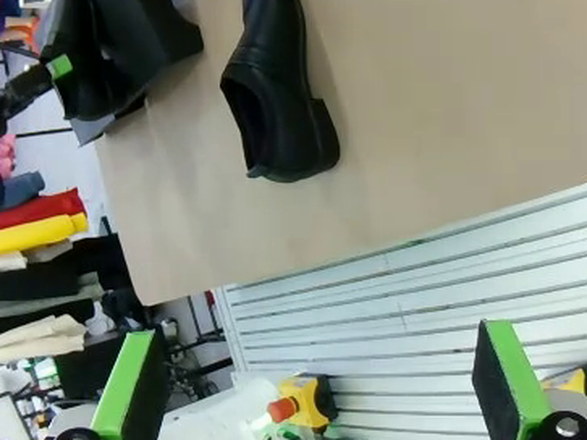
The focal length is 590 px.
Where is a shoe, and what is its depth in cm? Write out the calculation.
Position in the image: (290, 143)
Endpoints: (222, 79), (304, 56)
Size in the image = √((304 − 222)² + (79 − 56)²) = 85 px
Actual size ≈ 9.2 cm
Distance from the camera = focal length × actual size / size in the image = 590 × 9.2 / 85 = 63.9 cm
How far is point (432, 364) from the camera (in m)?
0.77
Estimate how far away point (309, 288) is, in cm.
94.5
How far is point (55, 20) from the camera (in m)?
0.81
